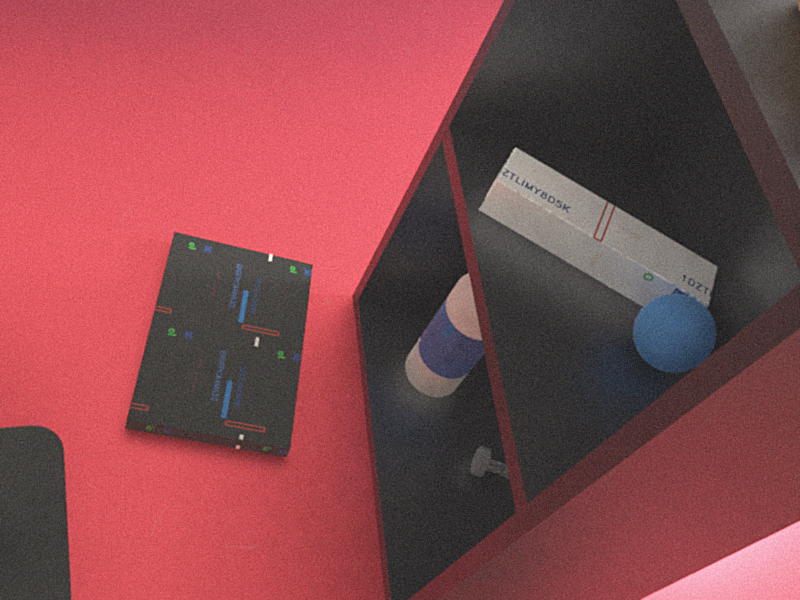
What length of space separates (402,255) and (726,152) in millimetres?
317

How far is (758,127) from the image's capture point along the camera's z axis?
36.3 centimetres

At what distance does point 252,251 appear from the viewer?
88.4cm

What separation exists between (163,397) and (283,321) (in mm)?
146

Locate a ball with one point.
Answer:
(674, 333)

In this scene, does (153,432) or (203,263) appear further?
(203,263)

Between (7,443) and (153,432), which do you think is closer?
(7,443)

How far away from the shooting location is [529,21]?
24.22 inches

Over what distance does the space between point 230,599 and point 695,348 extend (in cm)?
42.5

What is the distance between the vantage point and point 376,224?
0.990 m

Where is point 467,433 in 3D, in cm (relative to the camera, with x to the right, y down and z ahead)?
(6.8, 13.5, 85.3)

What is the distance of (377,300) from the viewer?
905 millimetres

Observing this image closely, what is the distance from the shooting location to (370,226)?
98.5 cm

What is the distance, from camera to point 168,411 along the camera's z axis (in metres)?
0.756

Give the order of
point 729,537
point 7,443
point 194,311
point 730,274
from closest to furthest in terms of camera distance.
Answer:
point 729,537, point 730,274, point 7,443, point 194,311

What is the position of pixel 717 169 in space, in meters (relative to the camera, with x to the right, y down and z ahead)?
(0.256, -0.105, 0.680)

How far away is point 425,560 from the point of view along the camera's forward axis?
2.504 feet

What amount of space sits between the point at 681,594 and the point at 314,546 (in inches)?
14.96

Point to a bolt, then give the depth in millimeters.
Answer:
[486, 463], 809 millimeters
